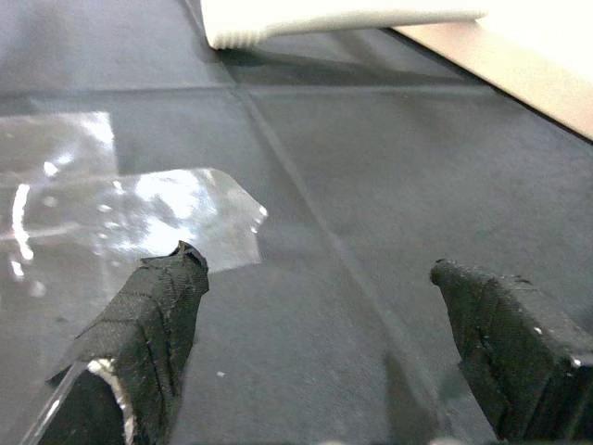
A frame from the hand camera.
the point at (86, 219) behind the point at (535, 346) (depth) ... 8 centimetres
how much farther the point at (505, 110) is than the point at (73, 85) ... 10 centimetres
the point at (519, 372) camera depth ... 7 centimetres
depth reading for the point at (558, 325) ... 7 centimetres
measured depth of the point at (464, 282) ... 9 centimetres
